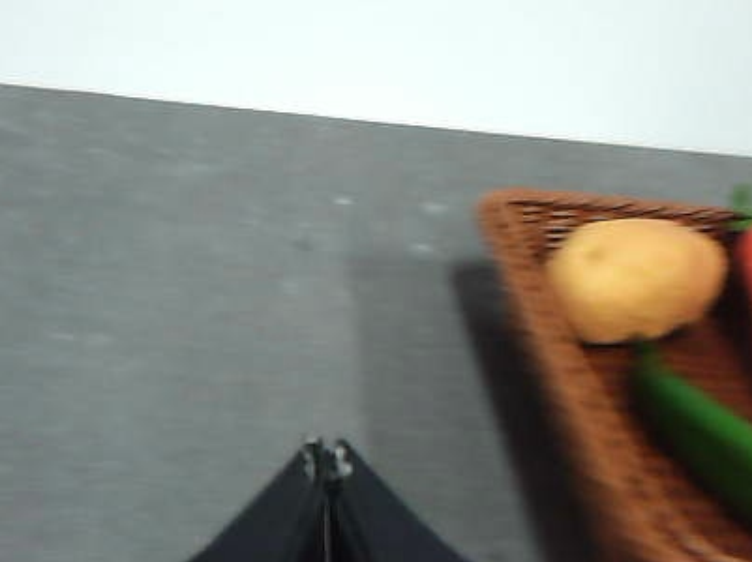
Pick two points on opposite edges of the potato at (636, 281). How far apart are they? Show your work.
True span ≈ 6.2 cm
Edge pixels: (630, 217), (643, 340)
Span in the image = √((643 − 630)² + (340 − 217)²) = 124 px
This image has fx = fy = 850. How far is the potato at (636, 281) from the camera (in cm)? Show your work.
Distance from the camera = focal length × true span / span in the image = 850 × 6.2 / 124 = 42.5 cm
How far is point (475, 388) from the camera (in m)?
0.405
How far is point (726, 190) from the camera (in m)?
0.713
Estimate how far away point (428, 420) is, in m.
0.378
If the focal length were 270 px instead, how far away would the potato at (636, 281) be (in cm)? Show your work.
Distance from the camera = focal length × true span / span in the image = 270 × 6.2 / 124 = 13.5 cm
